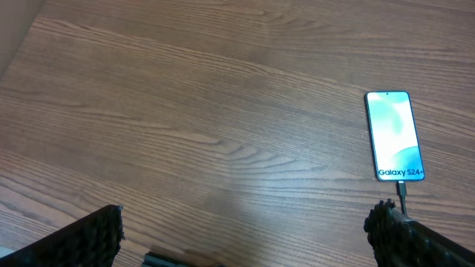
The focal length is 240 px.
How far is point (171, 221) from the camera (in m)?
0.394
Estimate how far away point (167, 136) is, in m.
0.431
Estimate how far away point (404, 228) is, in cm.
7.6
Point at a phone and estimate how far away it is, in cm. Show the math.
Position in the image: (396, 150)
Edge pixels: (388, 91), (401, 180)
Span in the image = sqrt((401 - 388)**2 + (180 - 91)**2) = 90 px
Physical span ~ 15.6 cm
Distance from the camera = focal length * physical span / span in the image = 240 * 15.6 / 90 = 41.6 cm
